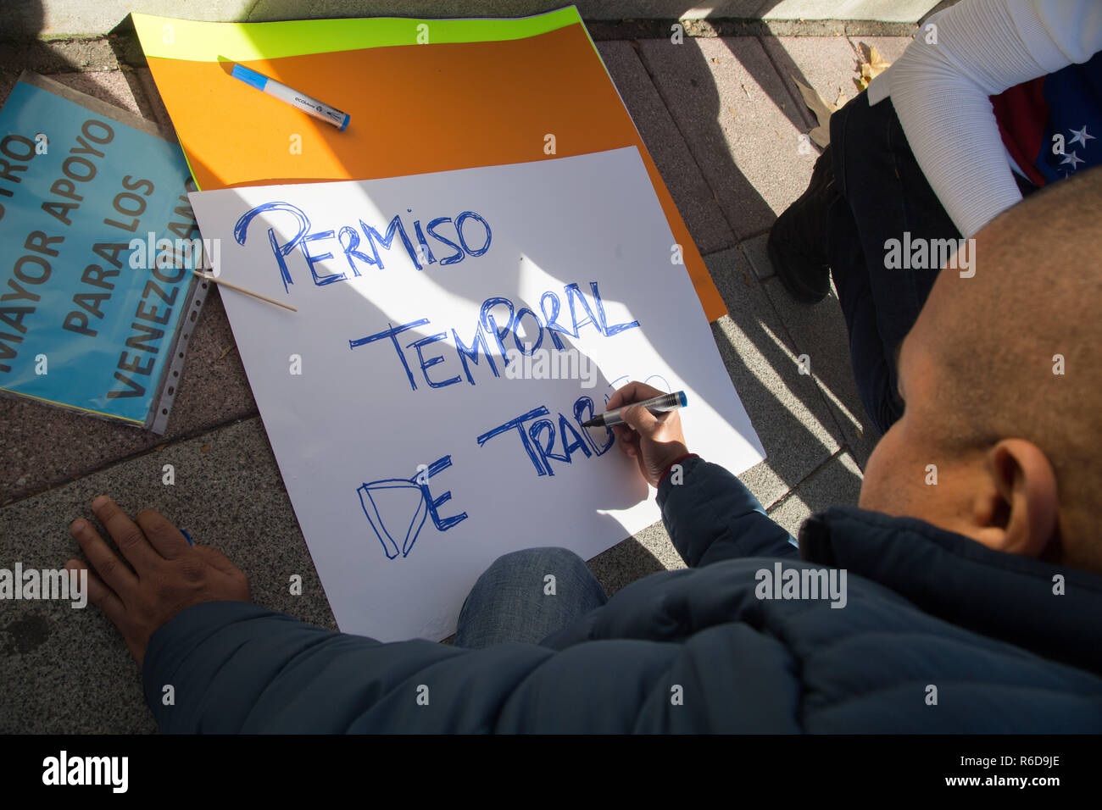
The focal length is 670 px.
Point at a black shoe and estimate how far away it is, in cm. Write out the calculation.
Pixel: (805, 237)
Opposite edges: (794, 297), (827, 147)
Apparent size = sqrt((827 - 794)^2 + (297 - 147)^2) = 154 px
Actual size: about 21.2 cm
Distance = focal length * actual size / apparent size = 670 * 21.2 / 154 = 92.2 cm
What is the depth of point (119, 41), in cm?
63.0
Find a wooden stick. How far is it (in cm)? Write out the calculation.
Pixel: (242, 290)
Opposite edges: (192, 270), (297, 311)
Apparent size = sqrt((297 - 192)^2 + (311 - 270)^2) = 113 px
Actual size: about 10.1 cm
Distance = focal length * actual size / apparent size = 670 * 10.1 / 113 = 59.9 cm
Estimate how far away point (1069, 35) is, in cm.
62.8
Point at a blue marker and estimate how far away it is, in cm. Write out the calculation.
Pixel: (292, 97)
Opposite edges: (234, 69), (347, 124)
Apparent size = sqrt((347 - 234)^2 + (124 - 69)^2) = 126 px
Actual size: about 12.6 cm
Distance = focal length * actual size / apparent size = 670 * 12.6 / 126 = 67.0 cm
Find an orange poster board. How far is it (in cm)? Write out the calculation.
Pixel: (397, 99)
Opposite edges: (155, 77), (636, 130)
Apparent size = sqrt((636 - 155)^2 + (130 - 77)^2) = 484 px
Actual size: about 52.5 cm
Distance = focal length * actual size / apparent size = 670 * 52.5 / 484 = 72.7 cm
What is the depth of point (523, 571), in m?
0.588
